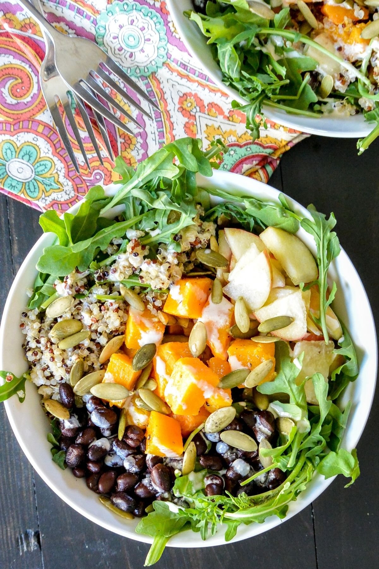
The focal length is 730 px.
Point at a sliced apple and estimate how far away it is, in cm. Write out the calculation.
Position in the image: (314, 364)
Opposite edges: (308, 402), (317, 341)
Size in pixels = √((317 − 308)² + (402 − 341)²) = 62 px
Real size ≈ 2.6 cm
Distance from the camera = focal length × real size ÷ size in pixels = 730 × 2.6 ÷ 62 = 30.6 cm
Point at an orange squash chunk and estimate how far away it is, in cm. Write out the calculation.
Position in the image: (217, 325)
Opposite edges: (210, 295), (219, 357)
Size in pixels = √((219 − 210)² + (357 − 295)²) = 63 px
Real size ≈ 2.7 cm
Distance from the camera = focal length × real size ÷ size in pixels = 730 × 2.7 ÷ 63 = 31.3 cm
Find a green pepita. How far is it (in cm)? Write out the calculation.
Position in the image: (238, 440)
Opposite edges: (220, 433), (257, 447)
Size in pixels = √((257 − 220)² + (447 − 433)²) = 40 px
Real size ≈ 1.7 cm
Distance from the camera = focal length × real size ÷ size in pixels = 730 × 1.7 ÷ 40 = 31.0 cm
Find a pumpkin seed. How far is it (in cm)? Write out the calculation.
Position in the image: (110, 391)
Opposite edges: (90, 389), (129, 394)
Size in pixels = √((129 − 90)² + (394 − 389)²) = 39 px
Real size ≈ 1.7 cm
Distance from the camera = focal length × real size ÷ size in pixels = 730 × 1.7 ÷ 39 = 31.8 cm
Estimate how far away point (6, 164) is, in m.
0.343
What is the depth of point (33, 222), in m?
0.358
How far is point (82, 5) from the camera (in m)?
0.336
